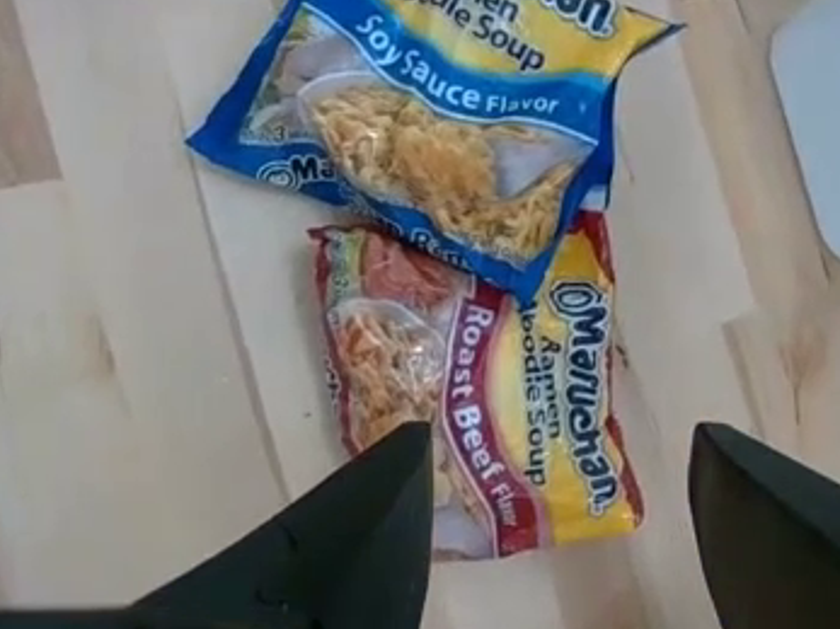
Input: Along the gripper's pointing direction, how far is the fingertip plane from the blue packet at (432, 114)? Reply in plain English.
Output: Measured along the approach axis, the fingertips are short of the blue packet at (432, 114) by 17.6 centimetres.
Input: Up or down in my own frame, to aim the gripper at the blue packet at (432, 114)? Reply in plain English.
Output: In the gripper's own frame, pointing straight at the blue packet at (432, 114) requires the gripper to move up.
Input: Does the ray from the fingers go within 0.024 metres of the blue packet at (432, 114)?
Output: Nope
